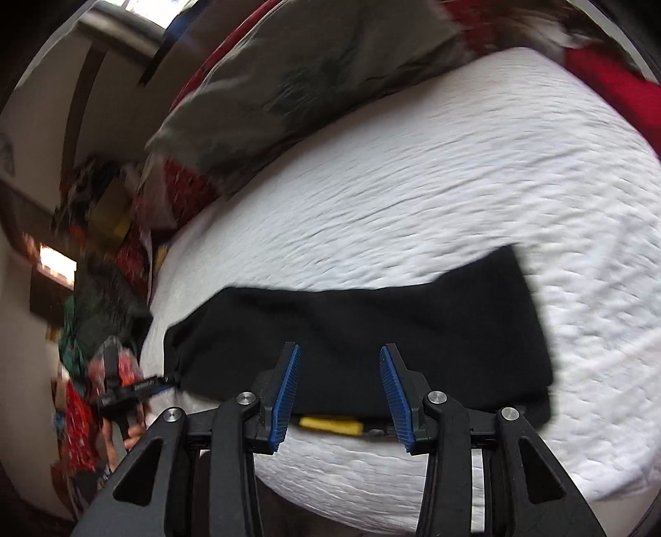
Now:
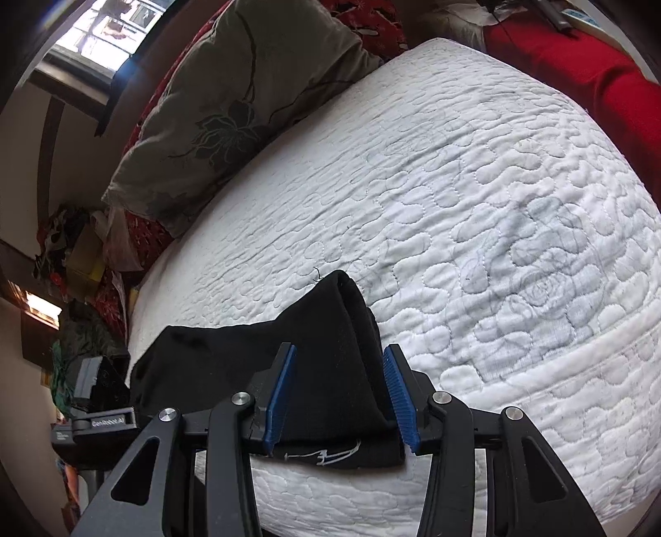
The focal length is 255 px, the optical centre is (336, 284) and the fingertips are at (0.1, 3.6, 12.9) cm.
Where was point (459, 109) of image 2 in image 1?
[571, 126]
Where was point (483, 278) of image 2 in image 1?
[605, 269]
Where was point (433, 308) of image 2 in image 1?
[571, 288]
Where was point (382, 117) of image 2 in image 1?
[500, 111]
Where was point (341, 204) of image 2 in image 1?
[476, 182]
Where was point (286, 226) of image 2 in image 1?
[409, 192]
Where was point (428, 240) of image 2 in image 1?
[565, 231]
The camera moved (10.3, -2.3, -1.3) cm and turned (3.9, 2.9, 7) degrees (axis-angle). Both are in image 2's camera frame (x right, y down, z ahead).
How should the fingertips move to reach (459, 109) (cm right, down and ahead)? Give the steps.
In image 1: (571, 126)
Lens distortion: too large to triangulate
Depth ≈ 17.2 cm
Right of the camera ≈ 11.2 cm
Down from the camera ≈ -16.0 cm
From the fingertips = (right, down, depth) − fingertips = (11.2, -16.0, 17.2) − (0.1, 3.6, 12.9) = (11.1, -19.6, 4.3) cm
Would the fingertips close on that exact spot? no
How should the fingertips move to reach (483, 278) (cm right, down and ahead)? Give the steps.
In image 1: (605, 269)
Lens distortion: too large to triangulate
Depth ≈ 12.7 cm
Right of the camera ≈ 8.3 cm
Down from the camera ≈ -0.3 cm
From the fingertips = (right, down, depth) − fingertips = (8.3, -0.3, 12.7) − (0.1, 3.6, 12.9) = (8.2, -3.9, -0.2) cm
Would the fingertips close on that exact spot? no
